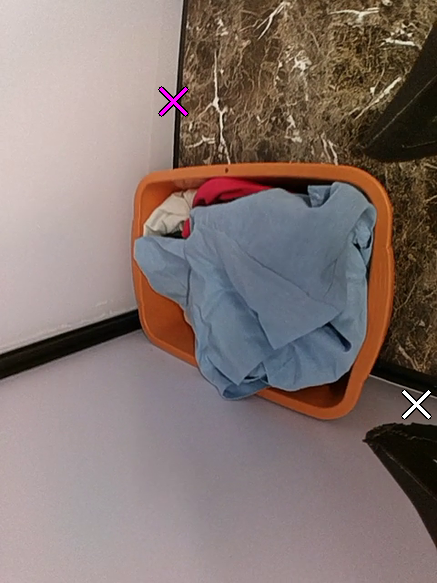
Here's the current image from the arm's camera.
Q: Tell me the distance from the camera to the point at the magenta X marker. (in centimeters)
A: ~52.0 cm
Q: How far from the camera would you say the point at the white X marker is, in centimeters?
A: ~36.2 cm
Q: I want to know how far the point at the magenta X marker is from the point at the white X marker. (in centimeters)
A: ~66.3 cm
